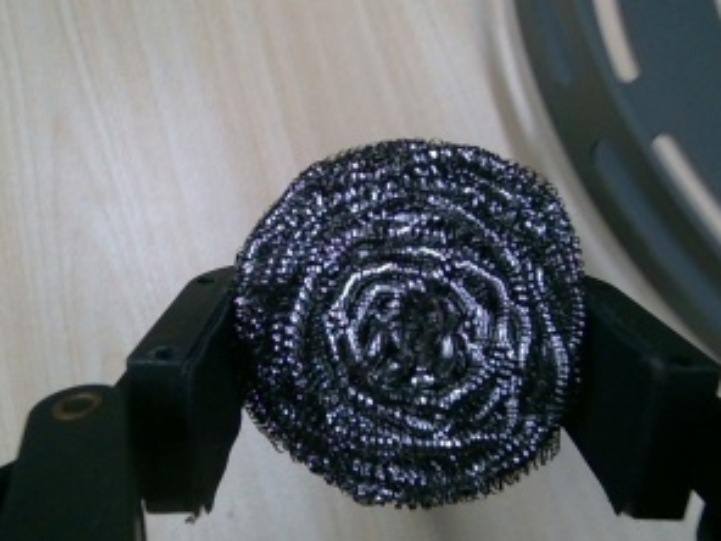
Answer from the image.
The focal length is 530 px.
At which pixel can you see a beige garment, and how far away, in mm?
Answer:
Beige garment not visible
Depth of the spot at (617, 361) from the viewer?
Answer:
Roughly 71 mm
distance camera the spot at (498, 269)
Answer:
Roughly 67 mm
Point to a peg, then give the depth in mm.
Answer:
Not found
Give a pixel on a round steel wool scourer, and its distance along the optical axis in mm.
Answer:
(410, 322), 66 mm
